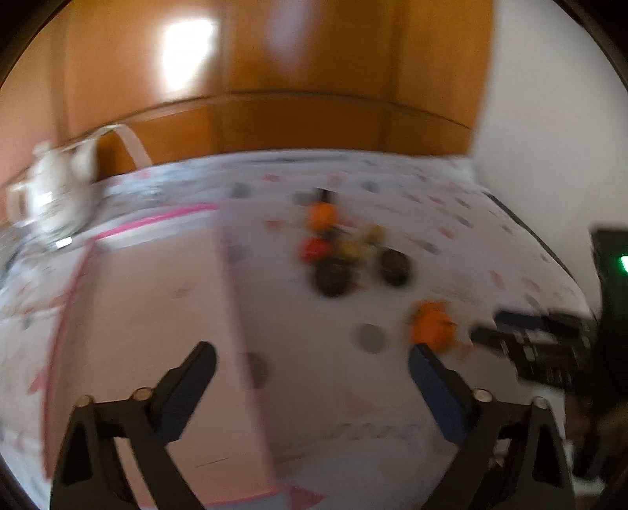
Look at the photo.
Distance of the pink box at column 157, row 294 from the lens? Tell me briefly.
I'd say 198 mm.

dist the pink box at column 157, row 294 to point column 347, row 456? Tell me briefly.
Roughly 212 mm.

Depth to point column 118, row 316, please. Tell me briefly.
The depth is 173 mm.

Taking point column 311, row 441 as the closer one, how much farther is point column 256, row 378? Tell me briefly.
By about 30 mm.

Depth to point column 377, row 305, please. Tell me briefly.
Its depth is about 221 mm.

